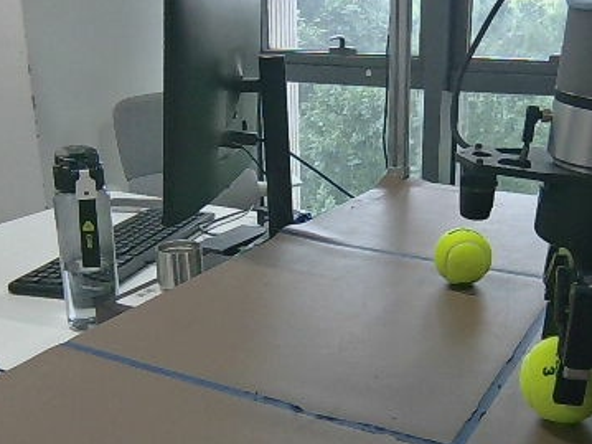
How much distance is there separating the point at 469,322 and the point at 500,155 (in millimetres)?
282

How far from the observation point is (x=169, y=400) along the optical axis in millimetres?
649

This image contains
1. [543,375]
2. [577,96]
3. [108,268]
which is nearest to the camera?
[577,96]

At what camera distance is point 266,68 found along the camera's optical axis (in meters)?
1.21

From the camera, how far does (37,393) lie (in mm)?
669

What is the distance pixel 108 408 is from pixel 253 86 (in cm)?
70.3

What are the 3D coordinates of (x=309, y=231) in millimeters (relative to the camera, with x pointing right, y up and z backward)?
(19, -14, -1111)

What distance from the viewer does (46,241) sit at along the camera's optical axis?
140.2 centimetres

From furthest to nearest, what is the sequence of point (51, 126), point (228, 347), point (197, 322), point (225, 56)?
point (51, 126), point (225, 56), point (197, 322), point (228, 347)

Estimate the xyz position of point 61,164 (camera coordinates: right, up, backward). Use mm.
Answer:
(-288, 71, -980)

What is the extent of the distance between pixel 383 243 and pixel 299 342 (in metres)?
0.34

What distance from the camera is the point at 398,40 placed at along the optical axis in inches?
52.25

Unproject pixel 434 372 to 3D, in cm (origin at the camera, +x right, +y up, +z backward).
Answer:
(12.5, -13.6, -68.3)

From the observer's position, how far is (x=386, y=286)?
0.90 m

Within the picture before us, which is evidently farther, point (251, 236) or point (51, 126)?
point (51, 126)

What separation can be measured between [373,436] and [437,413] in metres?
0.06

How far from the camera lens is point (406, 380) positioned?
0.67 metres

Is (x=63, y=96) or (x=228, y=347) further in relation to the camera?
(x=63, y=96)

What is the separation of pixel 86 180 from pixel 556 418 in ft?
2.10

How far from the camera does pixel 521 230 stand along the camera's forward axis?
110.6 cm

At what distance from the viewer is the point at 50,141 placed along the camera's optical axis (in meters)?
2.33

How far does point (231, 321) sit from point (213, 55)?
0.45 metres

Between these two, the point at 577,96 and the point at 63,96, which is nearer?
the point at 577,96
